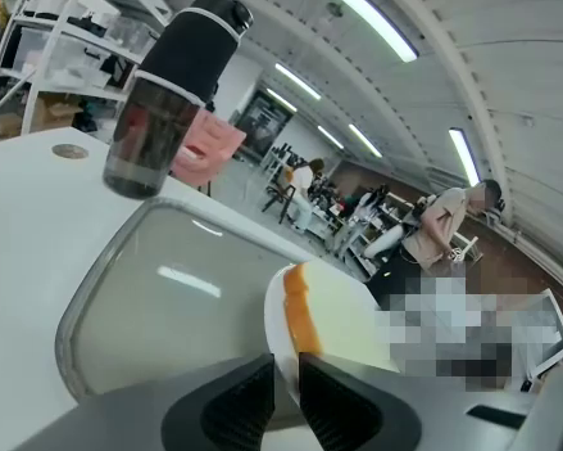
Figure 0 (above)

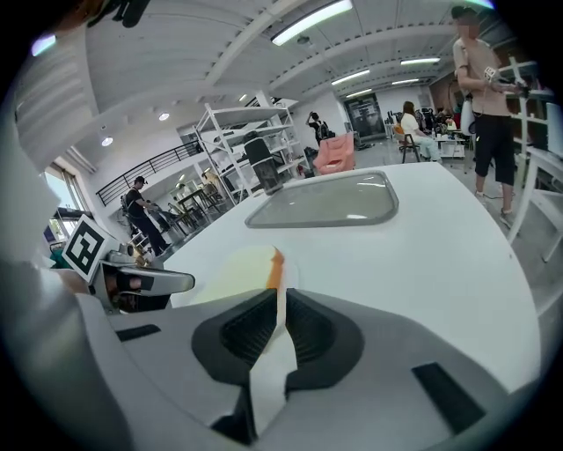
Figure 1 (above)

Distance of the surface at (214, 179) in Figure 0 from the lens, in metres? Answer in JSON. {"result_m": 3.06}
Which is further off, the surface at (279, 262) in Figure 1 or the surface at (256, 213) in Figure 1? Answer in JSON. {"result": "surface at (256, 213) in Figure 1"}
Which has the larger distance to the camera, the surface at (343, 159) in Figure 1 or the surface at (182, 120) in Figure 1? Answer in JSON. {"result": "surface at (182, 120) in Figure 1"}
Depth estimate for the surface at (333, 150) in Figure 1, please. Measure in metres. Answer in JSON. {"result_m": 2.13}
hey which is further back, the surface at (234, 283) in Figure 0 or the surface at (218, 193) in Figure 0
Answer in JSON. {"result": "surface at (218, 193) in Figure 0"}
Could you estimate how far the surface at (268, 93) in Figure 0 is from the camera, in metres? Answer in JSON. {"result_m": 5.49}
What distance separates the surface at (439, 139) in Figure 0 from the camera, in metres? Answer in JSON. {"result_m": 2.74}
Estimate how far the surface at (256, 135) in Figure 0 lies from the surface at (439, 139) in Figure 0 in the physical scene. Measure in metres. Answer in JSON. {"result_m": 4.75}
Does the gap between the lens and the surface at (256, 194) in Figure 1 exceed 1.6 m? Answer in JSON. {"result": false}
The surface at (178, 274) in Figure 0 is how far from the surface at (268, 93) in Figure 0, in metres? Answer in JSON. {"result_m": 6.72}
